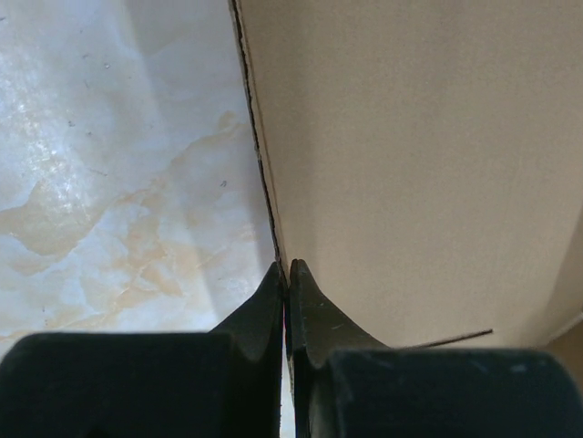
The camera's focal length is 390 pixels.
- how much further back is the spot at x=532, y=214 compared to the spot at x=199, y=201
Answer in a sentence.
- The range offset of the spot at x=532, y=214 beyond the spot at x=199, y=201 is 4 cm.
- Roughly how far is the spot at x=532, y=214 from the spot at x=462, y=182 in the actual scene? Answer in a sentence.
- The spot at x=532, y=214 and the spot at x=462, y=182 are 5 cm apart.
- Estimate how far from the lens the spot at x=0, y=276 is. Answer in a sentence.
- The spot at x=0, y=276 is at a depth of 16 cm.
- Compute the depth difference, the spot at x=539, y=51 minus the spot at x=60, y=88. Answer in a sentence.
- With the spot at x=60, y=88 set to zero depth, the spot at x=539, y=51 sits at 3 cm.
